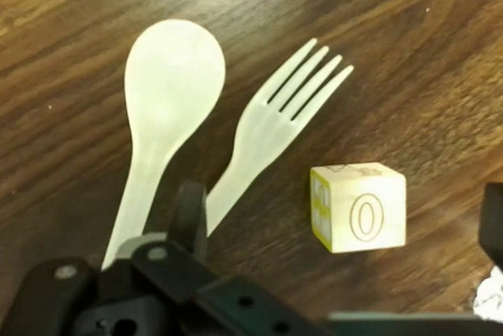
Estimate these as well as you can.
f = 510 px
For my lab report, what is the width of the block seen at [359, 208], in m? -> 0.04m.
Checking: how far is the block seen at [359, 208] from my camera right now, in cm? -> 20cm.
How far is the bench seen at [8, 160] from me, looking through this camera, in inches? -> 8in.
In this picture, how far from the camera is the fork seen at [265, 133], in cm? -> 21cm.
